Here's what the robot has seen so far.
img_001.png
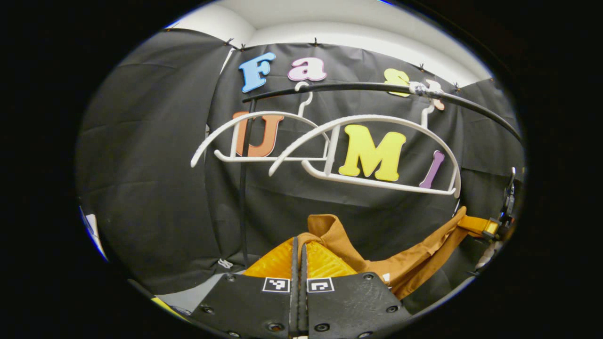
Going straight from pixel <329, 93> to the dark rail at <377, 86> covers 60.0 centimetres.
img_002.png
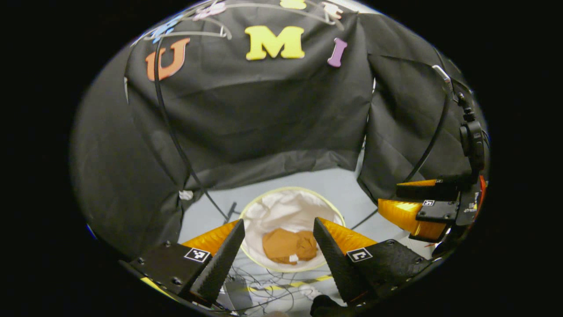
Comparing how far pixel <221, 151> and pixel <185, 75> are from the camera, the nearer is pixel <185, 75>.
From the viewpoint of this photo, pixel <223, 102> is 66.6 centimetres away.
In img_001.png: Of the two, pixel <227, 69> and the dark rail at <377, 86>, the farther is pixel <227, 69>.
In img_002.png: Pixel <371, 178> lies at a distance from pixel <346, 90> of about 72.9 centimetres.
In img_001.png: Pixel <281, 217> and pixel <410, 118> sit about 95.7 centimetres from each other.
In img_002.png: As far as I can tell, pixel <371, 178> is 90.8 centimetres from the camera.
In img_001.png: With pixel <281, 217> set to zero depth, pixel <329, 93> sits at -10.8 centimetres.
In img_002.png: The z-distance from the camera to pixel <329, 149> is 107.2 centimetres.
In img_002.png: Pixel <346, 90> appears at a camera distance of 77.0 centimetres.
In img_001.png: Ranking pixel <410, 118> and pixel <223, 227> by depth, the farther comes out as pixel <223, 227>.
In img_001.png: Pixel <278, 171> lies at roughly 76.9 centimetres from the camera.
